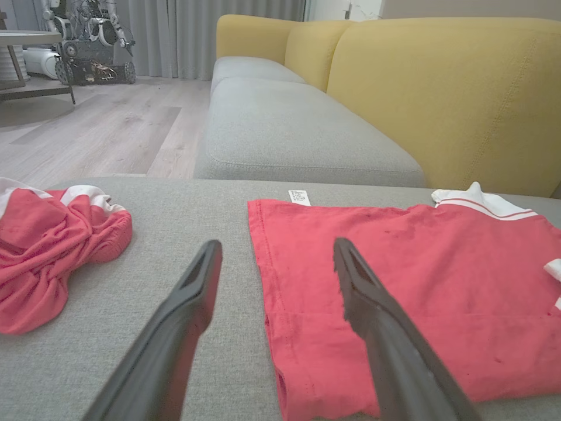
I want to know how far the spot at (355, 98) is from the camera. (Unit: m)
Maybe 1.232 m.

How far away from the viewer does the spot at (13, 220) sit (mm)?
Approximately 227 mm.

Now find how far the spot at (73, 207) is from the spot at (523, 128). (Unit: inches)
Looks like 31.9 in.

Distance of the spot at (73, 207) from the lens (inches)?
10.6 in, roughly.

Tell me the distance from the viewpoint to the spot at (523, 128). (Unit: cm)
I'd say 60.3 cm.

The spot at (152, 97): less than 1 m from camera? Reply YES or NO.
NO

